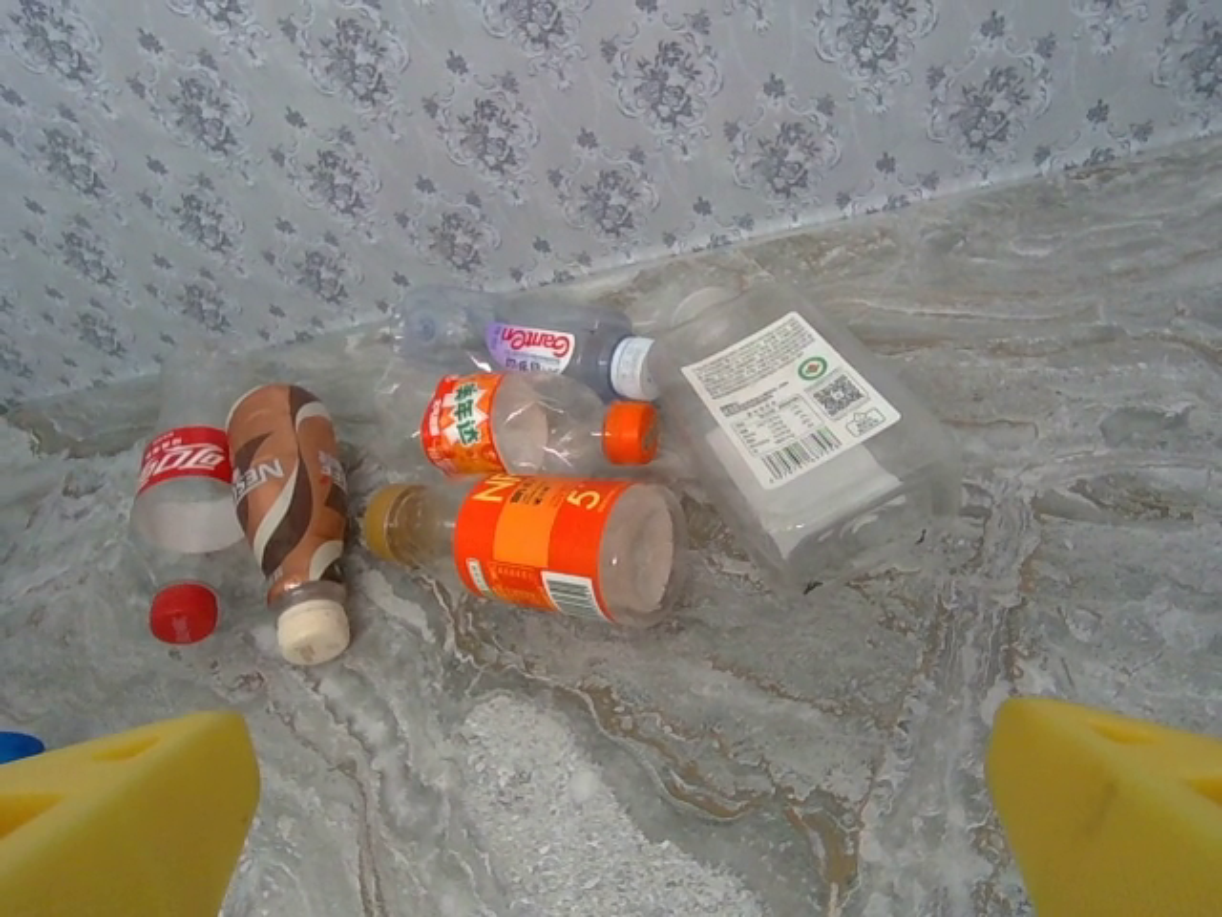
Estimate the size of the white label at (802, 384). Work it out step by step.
Physical size ~ 5.9 cm
Endpoints: (728, 435), (843, 357)
Size in the image = sqrt((843 - 728)**2 + (435 - 357)**2) = 139 px
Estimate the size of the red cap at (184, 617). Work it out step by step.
Physical size ~ 3.0 cm
Endpoints: (184, 583), (184, 642)
Size in the image = 642 - 583 = 59 px
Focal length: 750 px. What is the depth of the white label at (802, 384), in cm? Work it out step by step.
Depth = focal length * physical size / size in the image = 750 * 5.9 / 139 = 31.8 cm
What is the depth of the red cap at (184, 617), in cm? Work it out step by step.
Depth = focal length * physical size / size in the image = 750 * 3.0 / 59 = 38.1 cm
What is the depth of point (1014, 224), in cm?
40.9
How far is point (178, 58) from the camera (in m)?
0.445
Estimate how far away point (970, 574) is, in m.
0.292
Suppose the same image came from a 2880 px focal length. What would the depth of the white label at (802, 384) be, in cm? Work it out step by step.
Depth = focal length * physical size / size in the image = 2880 * 5.9 / 139 = 122.2 cm
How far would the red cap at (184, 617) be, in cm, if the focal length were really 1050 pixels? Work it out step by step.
Depth = focal length * physical size / size in the image = 1050 * 3.0 / 59 = 53.4 cm
